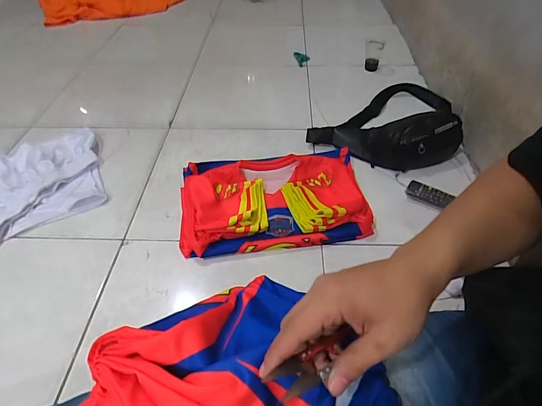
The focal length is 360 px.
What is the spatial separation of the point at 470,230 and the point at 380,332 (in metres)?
0.137

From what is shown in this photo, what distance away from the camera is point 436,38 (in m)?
1.008

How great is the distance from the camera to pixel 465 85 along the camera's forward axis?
2.787 feet

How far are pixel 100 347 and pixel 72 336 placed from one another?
0.289 metres

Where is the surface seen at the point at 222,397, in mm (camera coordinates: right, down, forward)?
(-40, 164, 299)

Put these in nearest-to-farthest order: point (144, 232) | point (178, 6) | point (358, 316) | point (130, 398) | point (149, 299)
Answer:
point (358, 316) < point (130, 398) < point (149, 299) < point (144, 232) < point (178, 6)

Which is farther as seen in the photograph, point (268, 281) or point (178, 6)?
point (178, 6)

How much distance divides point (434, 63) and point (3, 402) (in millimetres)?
1193

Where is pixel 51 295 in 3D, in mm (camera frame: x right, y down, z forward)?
(-398, 168, 646)

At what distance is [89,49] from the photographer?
1.364 m

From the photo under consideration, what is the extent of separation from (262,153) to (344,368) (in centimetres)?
70.5

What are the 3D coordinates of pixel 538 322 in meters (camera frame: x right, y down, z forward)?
(0.244, 0.109, 0.325)

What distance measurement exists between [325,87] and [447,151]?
460 mm

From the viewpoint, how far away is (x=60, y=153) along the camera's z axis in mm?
847

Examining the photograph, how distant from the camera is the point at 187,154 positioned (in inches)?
34.94

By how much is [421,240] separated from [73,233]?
2.240 ft

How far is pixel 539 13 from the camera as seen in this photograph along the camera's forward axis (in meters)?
0.592

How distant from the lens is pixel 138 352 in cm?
32.6

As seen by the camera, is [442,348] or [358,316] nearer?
[358,316]

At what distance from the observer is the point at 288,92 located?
112.4 centimetres

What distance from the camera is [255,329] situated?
0.348 metres

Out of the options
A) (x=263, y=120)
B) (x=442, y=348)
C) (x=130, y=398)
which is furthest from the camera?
(x=263, y=120)

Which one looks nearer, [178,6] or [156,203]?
[156,203]
